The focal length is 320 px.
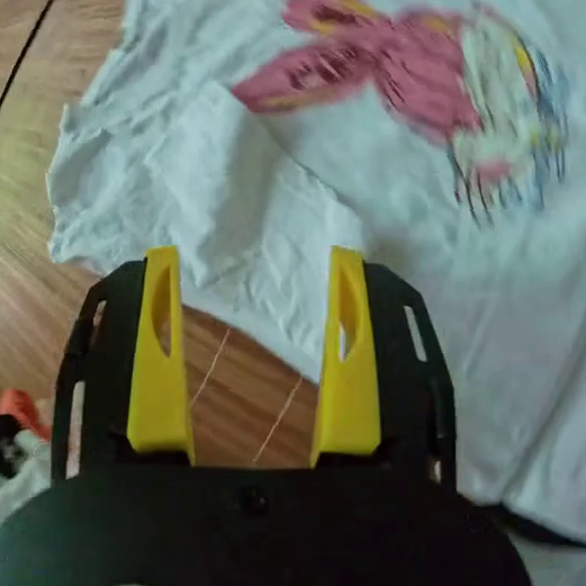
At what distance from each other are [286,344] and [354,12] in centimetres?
31.5

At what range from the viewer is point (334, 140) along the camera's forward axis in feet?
0.814

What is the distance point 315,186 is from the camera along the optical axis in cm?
25.5

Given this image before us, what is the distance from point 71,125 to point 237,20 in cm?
23.6

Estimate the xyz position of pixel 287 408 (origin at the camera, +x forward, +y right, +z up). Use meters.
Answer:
(0.274, -0.003, -0.103)

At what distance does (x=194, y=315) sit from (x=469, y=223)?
0.827ft

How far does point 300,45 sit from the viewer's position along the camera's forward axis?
24.2 cm

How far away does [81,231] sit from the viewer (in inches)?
11.83

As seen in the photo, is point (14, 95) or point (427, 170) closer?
point (427, 170)

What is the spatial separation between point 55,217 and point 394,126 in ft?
1.255

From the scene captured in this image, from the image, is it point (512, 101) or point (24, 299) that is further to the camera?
point (24, 299)

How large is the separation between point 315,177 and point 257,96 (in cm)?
9.9

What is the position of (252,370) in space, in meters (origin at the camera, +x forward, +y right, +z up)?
(0.279, -0.035, -0.070)

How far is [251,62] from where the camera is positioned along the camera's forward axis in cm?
25.4

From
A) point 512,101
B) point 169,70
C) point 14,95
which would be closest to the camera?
point 512,101

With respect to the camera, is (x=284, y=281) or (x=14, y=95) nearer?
(x=284, y=281)

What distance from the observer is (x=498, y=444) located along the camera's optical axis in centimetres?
23.3

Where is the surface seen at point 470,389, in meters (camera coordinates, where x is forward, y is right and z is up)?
(0.239, 0.149, -0.082)

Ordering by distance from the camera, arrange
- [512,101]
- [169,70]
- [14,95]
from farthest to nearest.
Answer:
[14,95], [169,70], [512,101]

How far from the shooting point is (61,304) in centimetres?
32.0

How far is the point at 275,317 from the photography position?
260mm

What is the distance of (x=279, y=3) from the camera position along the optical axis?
0.785ft

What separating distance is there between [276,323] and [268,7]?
12.51 inches
